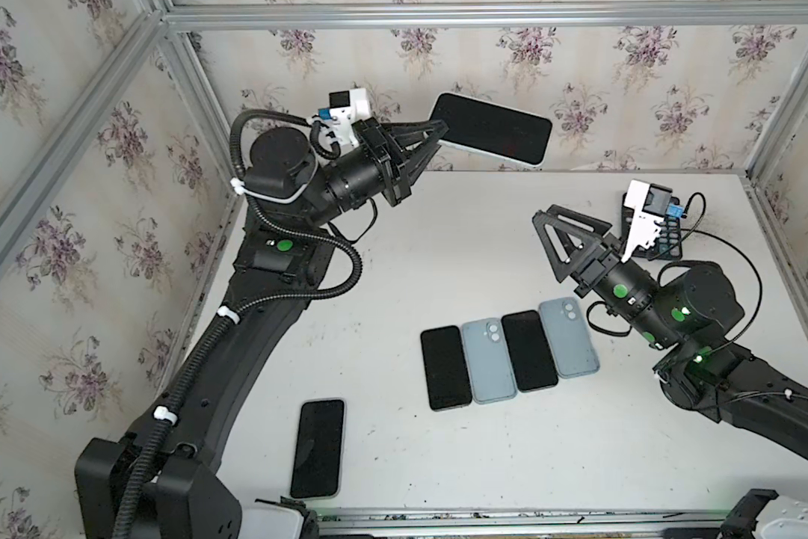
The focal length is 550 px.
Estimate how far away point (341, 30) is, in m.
1.063
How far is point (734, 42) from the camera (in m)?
1.070
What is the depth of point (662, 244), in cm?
109.3
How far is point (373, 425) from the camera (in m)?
0.864
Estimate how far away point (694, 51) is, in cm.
108.6
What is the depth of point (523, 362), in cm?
93.6
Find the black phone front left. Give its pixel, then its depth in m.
(316, 472), 0.807 m
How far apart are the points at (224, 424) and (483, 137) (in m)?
0.398
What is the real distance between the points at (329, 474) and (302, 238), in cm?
44.1
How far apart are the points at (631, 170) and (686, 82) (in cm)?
23.7
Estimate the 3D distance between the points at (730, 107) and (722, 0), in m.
0.248
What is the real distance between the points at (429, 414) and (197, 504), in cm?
51.5
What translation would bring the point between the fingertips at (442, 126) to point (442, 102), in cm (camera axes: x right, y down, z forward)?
-0.3, -3.3, 2.1
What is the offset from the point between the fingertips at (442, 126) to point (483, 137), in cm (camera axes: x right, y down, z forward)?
4.9, 1.4, -0.4
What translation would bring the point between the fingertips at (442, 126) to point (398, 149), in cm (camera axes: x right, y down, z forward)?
-4.6, 3.3, -4.2
